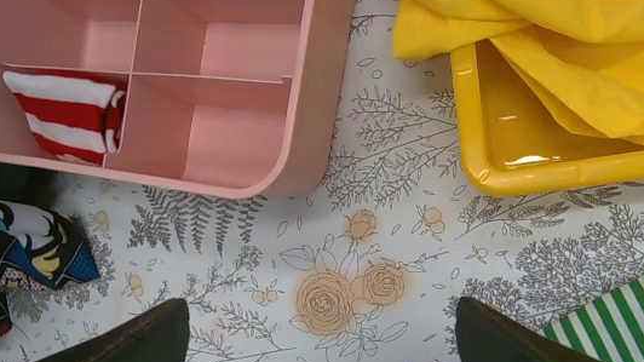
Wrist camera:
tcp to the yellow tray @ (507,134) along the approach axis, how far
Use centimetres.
14.1 centimetres.
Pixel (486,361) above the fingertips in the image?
No.
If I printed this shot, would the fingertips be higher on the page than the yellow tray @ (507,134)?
No.
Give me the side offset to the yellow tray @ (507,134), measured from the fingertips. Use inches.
4.1 inches right.
